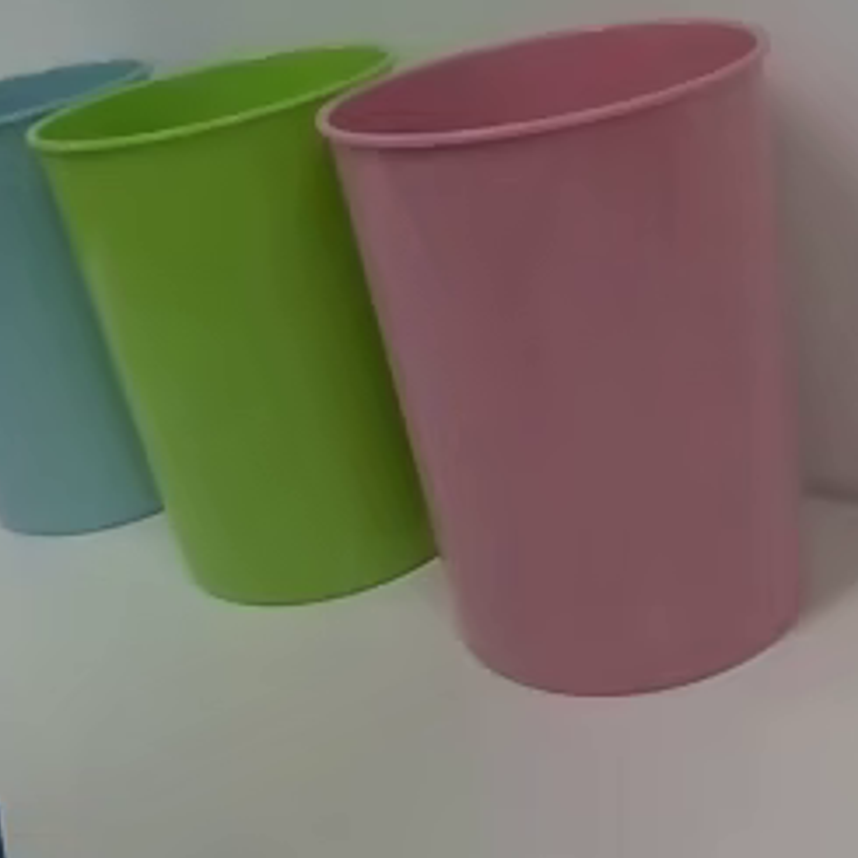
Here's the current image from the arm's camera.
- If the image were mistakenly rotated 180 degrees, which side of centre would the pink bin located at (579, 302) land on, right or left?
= left
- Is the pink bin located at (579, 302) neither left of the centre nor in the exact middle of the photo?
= yes
